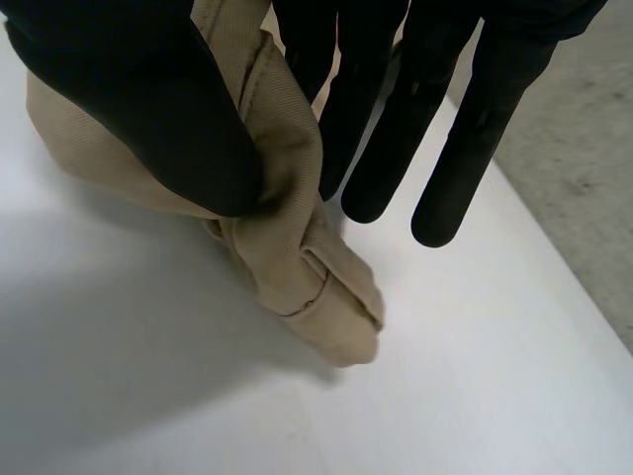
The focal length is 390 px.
Question: So how far is point (x=541, y=397) from point (x=445, y=335), in cm? Leave out the unit.
Answer: 12.3

Question: I'd like the distance from the camera to point (x=445, y=335). Measure in cm. Leave out the unit.
Answer: 33.5

Question: camera to point (x=541, y=397) longer than camera to point (x=115, y=384)? (Y/N)
Answer: Y

Question: depth of point (x=457, y=431)
Measure in cm. Leave out the unit.
Answer: 28.6

Question: What distance separates point (x=559, y=404) from the camera, in cm? Leave out the unit.
Answer: 37.1

Question: Along the viewing direction, how far away is point (x=609, y=268), in cm? Leave out the unit.
Answer: 51.3

